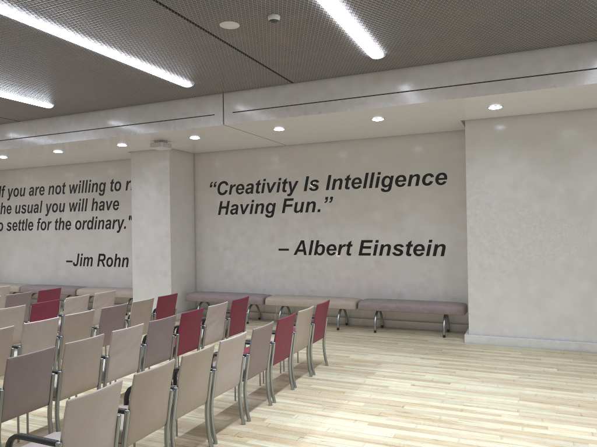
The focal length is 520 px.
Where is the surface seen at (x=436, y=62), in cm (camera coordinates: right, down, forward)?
(181, -212, 679)

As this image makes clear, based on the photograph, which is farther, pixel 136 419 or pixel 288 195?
pixel 288 195

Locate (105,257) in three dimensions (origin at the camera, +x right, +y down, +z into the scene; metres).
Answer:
(-4.59, 0.80, 12.28)

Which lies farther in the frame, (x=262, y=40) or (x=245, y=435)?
(x=262, y=40)

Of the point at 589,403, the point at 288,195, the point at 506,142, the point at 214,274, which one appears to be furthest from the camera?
the point at 214,274

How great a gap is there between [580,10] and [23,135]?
9481 mm

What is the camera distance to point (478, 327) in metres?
8.07

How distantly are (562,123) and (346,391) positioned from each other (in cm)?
507

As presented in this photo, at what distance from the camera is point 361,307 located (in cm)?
913

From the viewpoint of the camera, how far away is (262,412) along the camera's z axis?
17.1 feet

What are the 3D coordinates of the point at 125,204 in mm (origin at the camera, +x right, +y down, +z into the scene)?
(-4021, -452, 12026)

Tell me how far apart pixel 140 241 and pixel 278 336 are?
20.1 ft

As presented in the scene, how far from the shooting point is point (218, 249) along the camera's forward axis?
11003mm

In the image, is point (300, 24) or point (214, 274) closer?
point (300, 24)

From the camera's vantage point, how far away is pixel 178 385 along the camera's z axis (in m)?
3.99

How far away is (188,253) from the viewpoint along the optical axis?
11.0 m

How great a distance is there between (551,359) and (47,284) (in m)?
11.1

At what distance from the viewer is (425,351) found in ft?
24.9

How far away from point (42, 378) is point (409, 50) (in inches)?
208

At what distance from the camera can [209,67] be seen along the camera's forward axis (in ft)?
22.5

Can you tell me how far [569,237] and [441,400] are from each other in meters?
3.63

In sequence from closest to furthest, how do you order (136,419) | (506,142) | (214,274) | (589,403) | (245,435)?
(136,419)
(245,435)
(589,403)
(506,142)
(214,274)

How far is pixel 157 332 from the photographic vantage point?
5584 mm
